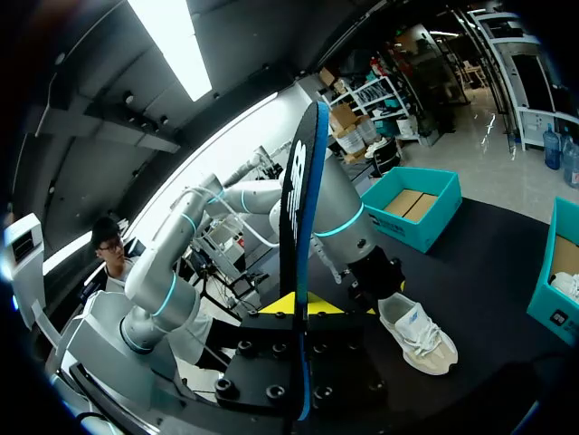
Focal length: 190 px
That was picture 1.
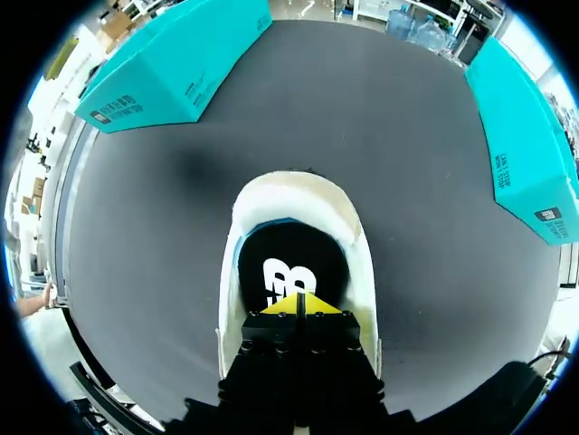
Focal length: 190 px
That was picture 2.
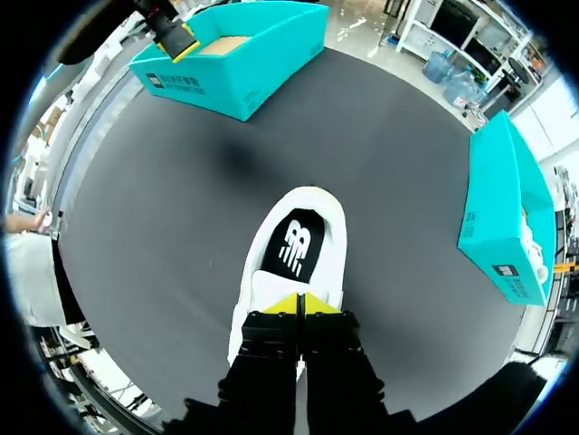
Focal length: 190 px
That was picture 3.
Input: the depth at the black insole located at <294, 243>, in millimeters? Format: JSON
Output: {"estimate_mm": 209}
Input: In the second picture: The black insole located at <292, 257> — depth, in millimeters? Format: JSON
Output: {"estimate_mm": 96}
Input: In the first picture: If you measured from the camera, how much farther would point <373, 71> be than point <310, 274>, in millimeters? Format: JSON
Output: {"estimate_mm": 1452}
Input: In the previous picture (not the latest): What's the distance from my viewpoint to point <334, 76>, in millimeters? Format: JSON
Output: {"estimate_mm": 196}
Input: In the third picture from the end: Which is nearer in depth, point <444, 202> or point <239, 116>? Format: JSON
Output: {"estimate": "point <444, 202>"}
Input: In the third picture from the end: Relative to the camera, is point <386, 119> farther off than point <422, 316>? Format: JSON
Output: {"estimate": true}
